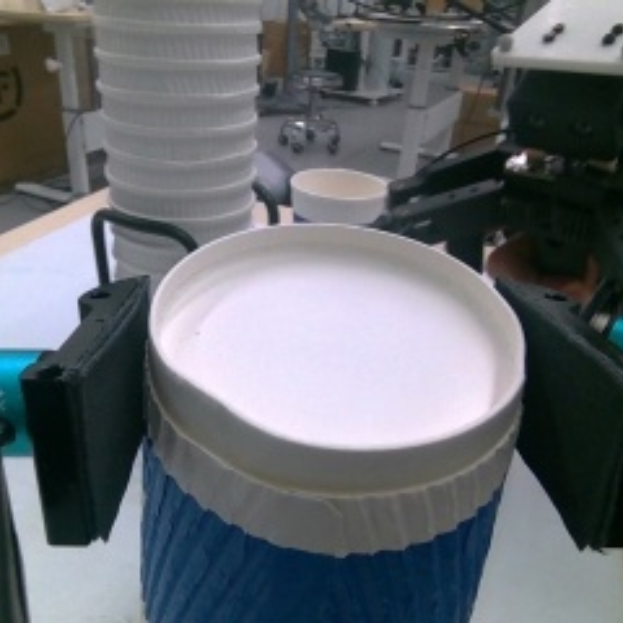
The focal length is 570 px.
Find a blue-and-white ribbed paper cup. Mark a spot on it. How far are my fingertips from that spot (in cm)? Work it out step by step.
Where the fingertips would meet: pixel (318, 348), depth ≈ 11.4 cm
Blue-and-white ribbed paper cup: pixel (336, 349), depth ≈ 9.2 cm
Forward = object depth - fingertip depth = 9.2 - 11.4 = -2.2 cm
Right of the fingertips ≈ 0.1 cm
Down from the fingertips ≈ -0.1 cm
Straight-line distance = sqrt(forward^2 + right^2 + down^2) = sqrt((-2.2)^2 + 0.1^2 + (-0.1)^2) = 2.2 cm
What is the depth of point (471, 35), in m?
1.418
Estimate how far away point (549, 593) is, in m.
0.253
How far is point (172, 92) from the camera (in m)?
0.247
